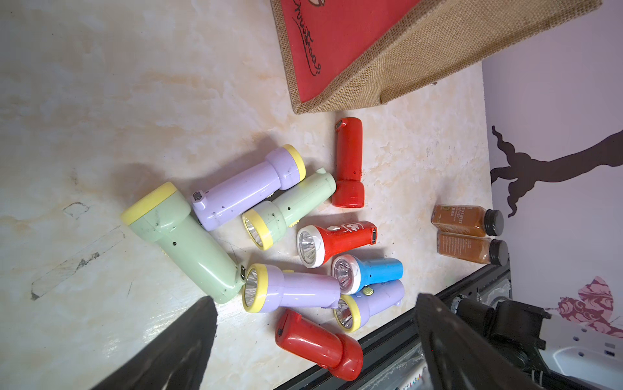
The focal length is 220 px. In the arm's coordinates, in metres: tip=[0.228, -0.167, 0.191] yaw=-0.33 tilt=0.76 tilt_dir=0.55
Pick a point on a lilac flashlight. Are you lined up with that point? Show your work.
Lilac flashlight: at (228, 199)
Spot straight below the gripper: (232, 248)
Offset right in the picture ≈ -0.012 m
Offset up in the picture ≈ 0.051 m
Picture right, in the arm's axes = (cos(yaw), sin(yaw)) = (cos(-0.33), sin(-0.33)) = (0.946, -0.324)
Picture up, in the arm's axes = (-sin(yaw), cos(yaw)) = (0.324, 0.946)
Move = offset right × picture right + offset up × picture up = -0.012 × (0.946, -0.324) + 0.051 × (0.324, 0.946) = (0.005, 0.052) m
Goal = tip + move = (0.228, -0.167) + (0.005, 0.052) = (0.233, -0.115) m
Distance to move = √(0.005² + 0.052²) = 0.052 m
Lined up (within 0.02 m)? 0.052 ≥ 0.02, so no
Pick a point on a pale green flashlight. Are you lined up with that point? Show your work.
Pale green flashlight: at (271, 217)
Spot straight below the gripper: (232, 248)
Offset right in the picture ≈ 0.029 m
Offset up in the picture ≈ 0.034 m
Picture right, in the arm's axes = (cos(yaw), sin(yaw)) = (cos(-0.33), sin(-0.33)) = (0.946, -0.324)
Picture up, in the arm's axes = (-sin(yaw), cos(yaw)) = (0.324, 0.946)
Move = offset right × picture right + offset up × picture up = 0.029 × (0.946, -0.324) + 0.034 × (0.324, 0.946) = (0.038, 0.023) m
Goal = tip + move = (0.228, -0.167) + (0.038, 0.023) = (0.266, -0.144) m
Distance to move = √(0.038² + 0.023²) = 0.044 m
Lined up (within 0.02 m)? 0.044 ≥ 0.02, so no
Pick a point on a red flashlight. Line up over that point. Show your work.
Red flashlight: at (334, 351)
Spot straight below the gripper: (232, 248)
Offset right in the picture ≈ 0.120 m
Offset up in the picture ≈ -0.126 m
Picture right, in the arm's axes = (cos(yaw), sin(yaw)) = (cos(-0.33), sin(-0.33)) = (0.946, -0.324)
Picture up, in the arm's axes = (-sin(yaw), cos(yaw)) = (0.324, 0.946)
Move = offset right × picture right + offset up × picture up = 0.120 × (0.946, -0.324) + (-0.126) × (0.324, 0.946) = (0.073, -0.158) m
Goal = tip + move = (0.228, -0.167) + (0.073, -0.158) = (0.301, -0.325) m
Distance to move = √(0.073² + (-0.158)²) = 0.174 m
Already lined up (within 0.02 m)? 0.174 ≥ 0.02, so no
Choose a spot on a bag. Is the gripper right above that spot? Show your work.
Bag: at (364, 50)
Spot straight below the gripper: (232, 248)
Offset right in the picture ≈ 0.083 m
Offset up in the picture ≈ 0.173 m
Picture right, in the arm's axes = (cos(yaw), sin(yaw)) = (cos(-0.33), sin(-0.33)) = (0.946, -0.324)
Picture up, in the arm's axes = (-sin(yaw), cos(yaw)) = (0.324, 0.946)
Move = offset right × picture right + offset up × picture up = 0.083 × (0.946, -0.324) + 0.173 × (0.324, 0.946) = (0.135, 0.137) m
Goal = tip + move = (0.228, -0.167) + (0.135, 0.137) = (0.363, -0.030) m
Distance to move = √(0.135² + 0.137²) = 0.192 m
Lined up (within 0.02 m)? 0.192 ≥ 0.02, so no
